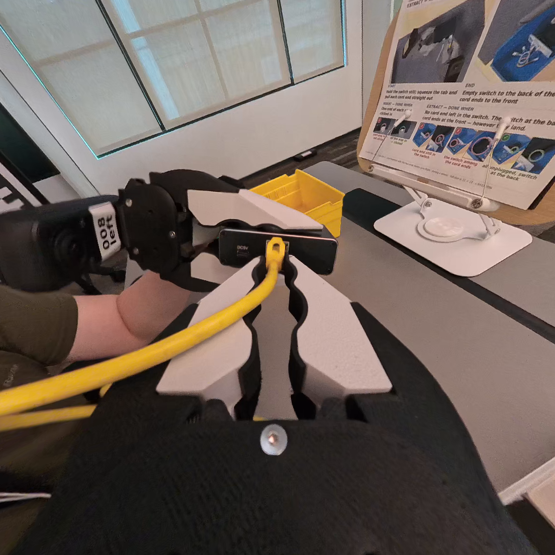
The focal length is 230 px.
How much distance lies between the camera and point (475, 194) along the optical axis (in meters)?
0.294

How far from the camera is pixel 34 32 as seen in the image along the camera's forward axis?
5.852 feet

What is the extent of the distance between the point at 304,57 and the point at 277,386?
11.363 feet

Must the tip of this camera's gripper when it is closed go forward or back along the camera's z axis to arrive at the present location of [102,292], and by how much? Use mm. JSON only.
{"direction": "forward", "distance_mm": 1800}

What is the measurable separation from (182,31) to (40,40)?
109.9 centimetres

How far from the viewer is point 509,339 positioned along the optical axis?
0.989 feet

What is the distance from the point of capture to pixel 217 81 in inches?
94.29

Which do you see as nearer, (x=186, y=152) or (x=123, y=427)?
(x=123, y=427)

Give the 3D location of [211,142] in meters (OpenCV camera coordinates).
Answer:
(-0.740, -1.510, 2.607)

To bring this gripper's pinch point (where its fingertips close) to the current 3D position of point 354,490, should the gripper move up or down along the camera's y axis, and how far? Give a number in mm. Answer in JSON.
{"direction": "down", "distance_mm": 51}

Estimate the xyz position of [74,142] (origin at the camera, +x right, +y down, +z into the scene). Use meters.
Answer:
(-1.878, -1.250, 2.150)

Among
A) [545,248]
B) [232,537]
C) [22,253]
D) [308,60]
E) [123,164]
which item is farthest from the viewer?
[308,60]

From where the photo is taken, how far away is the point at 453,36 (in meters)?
0.294

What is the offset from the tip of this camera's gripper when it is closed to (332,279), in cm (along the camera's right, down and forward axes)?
(10.8, 1.6, 29.4)

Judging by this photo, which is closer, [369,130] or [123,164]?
[369,130]

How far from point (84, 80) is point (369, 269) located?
2959 millimetres

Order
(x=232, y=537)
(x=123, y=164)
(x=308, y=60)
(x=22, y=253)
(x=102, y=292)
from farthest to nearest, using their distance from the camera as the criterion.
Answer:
(x=308, y=60), (x=123, y=164), (x=102, y=292), (x=22, y=253), (x=232, y=537)

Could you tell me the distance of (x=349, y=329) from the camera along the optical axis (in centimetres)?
8.4

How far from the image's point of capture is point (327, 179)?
75.3cm

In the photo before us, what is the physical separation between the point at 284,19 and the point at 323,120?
1.006m

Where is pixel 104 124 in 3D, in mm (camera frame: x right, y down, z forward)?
(-1642, -1450, 2210)

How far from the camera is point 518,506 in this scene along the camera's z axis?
0.207 m

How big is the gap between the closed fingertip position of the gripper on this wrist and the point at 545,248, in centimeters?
49.8

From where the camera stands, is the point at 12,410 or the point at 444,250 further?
the point at 444,250

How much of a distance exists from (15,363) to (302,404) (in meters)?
0.376

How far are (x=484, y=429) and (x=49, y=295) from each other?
0.585 m

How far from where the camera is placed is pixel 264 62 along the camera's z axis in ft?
8.118
